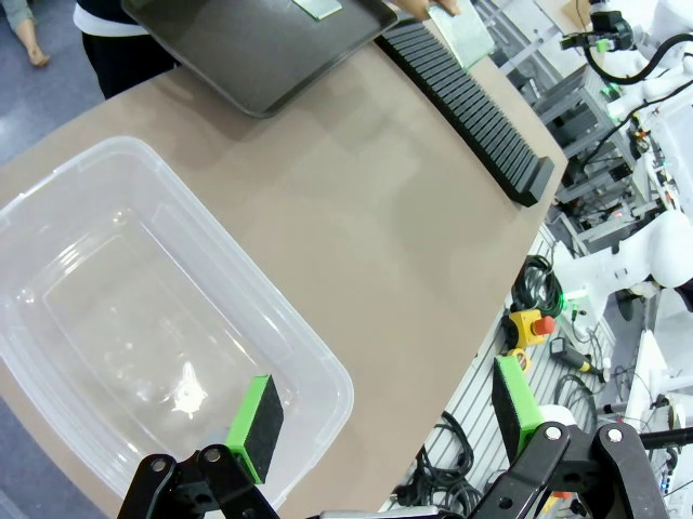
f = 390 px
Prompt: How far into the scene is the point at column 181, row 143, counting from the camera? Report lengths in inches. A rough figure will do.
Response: 17 in, roughly.

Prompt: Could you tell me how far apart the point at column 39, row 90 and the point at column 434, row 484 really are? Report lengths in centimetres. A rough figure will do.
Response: 190 cm

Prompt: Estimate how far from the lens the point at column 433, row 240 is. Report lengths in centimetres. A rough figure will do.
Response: 59 cm, roughly.

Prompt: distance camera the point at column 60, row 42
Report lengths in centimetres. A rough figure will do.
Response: Approximately 124 cm.

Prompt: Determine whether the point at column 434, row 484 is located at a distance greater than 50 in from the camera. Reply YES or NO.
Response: NO

